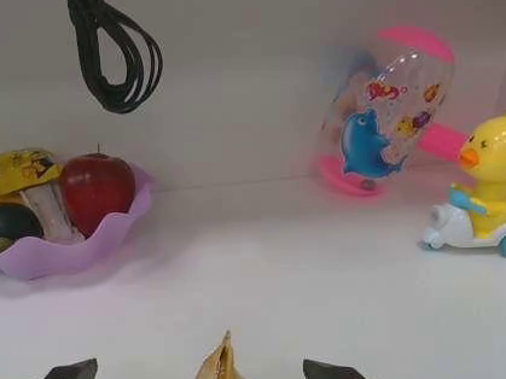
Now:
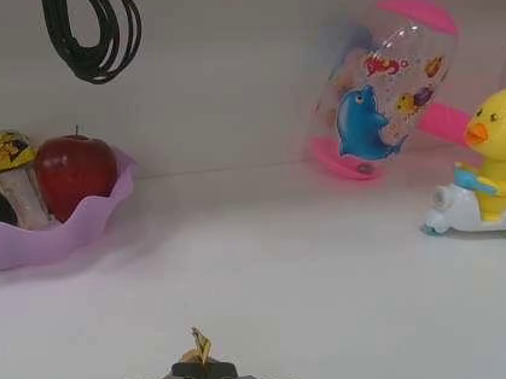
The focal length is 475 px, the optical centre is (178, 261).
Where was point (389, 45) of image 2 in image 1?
[391, 70]
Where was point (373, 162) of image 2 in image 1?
[375, 179]
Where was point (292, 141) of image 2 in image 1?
[299, 158]
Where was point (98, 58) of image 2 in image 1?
[124, 93]
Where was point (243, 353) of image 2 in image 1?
[252, 358]
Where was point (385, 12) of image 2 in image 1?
[387, 41]
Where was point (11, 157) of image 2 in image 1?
[38, 174]
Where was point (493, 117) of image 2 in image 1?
[483, 144]
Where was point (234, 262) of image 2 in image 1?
[244, 274]
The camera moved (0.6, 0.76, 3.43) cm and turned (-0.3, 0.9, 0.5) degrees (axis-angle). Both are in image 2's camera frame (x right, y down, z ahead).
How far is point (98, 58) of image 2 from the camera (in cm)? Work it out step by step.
Match in image 1: (124, 93)
Lens distortion: small
Without the rotation = (124, 93) rotated by (0.3, -0.9, -0.5) degrees = (115, 90)
Disparity in y = 90 - 58 = 32 px
Pixels from centre = 90 - 261 = -171 px
Depth = (focal length × move down - pixels from centre × move ahead) / disparity = (475 × 0.76 - (-171) × 3.43) / 32 = (361 - (-586.53)) / 32 = 947.53 / 32 = 29.6 cm
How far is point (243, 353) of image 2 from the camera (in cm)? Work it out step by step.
Match in image 1: (252, 358)
Lens distortion: small
Without the rotation = (252, 358) rotated by (0.3, -0.9, -0.5) degrees = (245, 355)
Disparity in x = 245 - 243 = 2 px, too small to triangulate
Depth ≈ 30.1 cm
